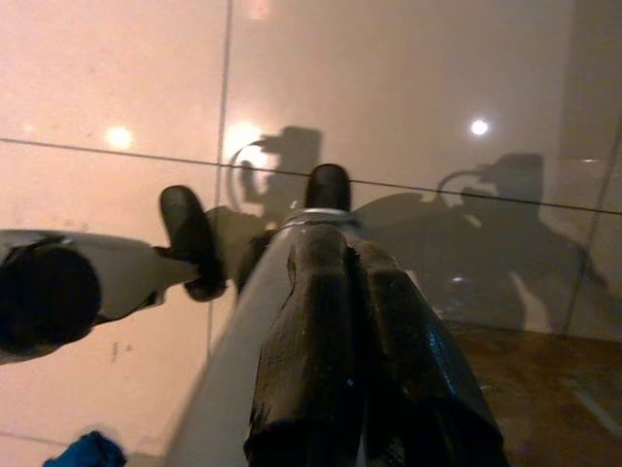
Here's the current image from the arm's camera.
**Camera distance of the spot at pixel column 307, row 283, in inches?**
2.7 in.

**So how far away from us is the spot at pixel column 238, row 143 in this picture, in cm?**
58.1 cm.

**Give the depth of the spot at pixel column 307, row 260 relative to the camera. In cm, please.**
7.7 cm.

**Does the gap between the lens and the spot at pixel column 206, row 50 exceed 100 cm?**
No.

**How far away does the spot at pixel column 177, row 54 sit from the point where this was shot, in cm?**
56.7 cm.

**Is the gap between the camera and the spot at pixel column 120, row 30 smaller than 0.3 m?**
No.

